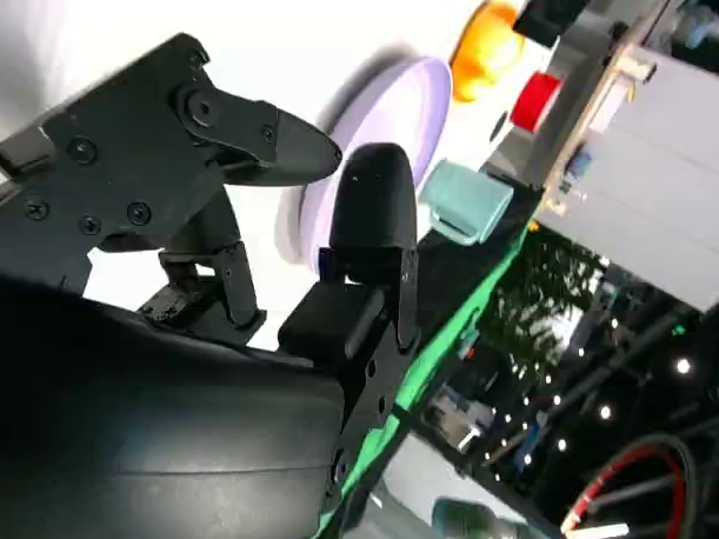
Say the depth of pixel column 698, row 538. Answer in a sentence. Pixel column 698, row 538 has a depth from the camera of 3.592m.
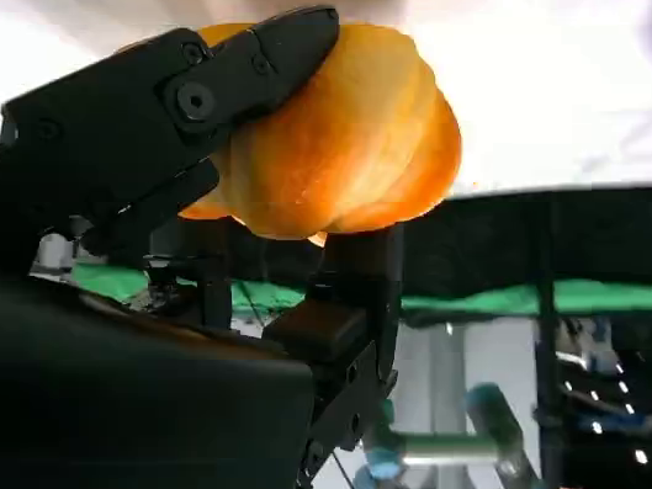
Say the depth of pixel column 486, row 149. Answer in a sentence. Pixel column 486, row 149 has a depth from the camera of 0.317m.
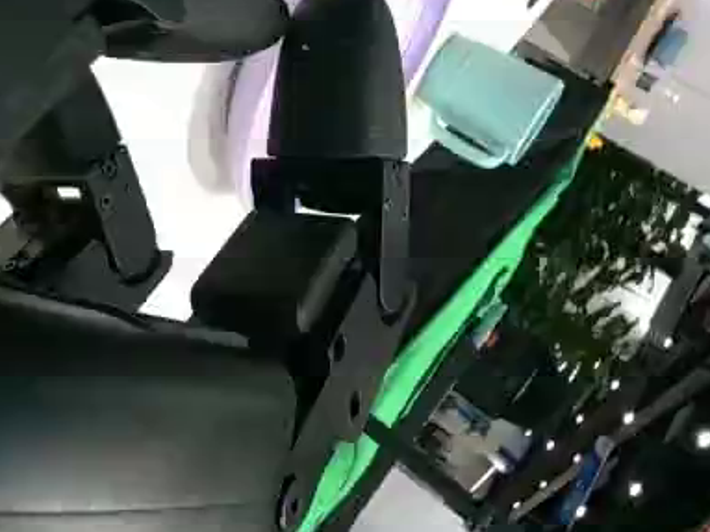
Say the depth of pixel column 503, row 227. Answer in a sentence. Pixel column 503, row 227 has a depth from the camera of 1.099m.
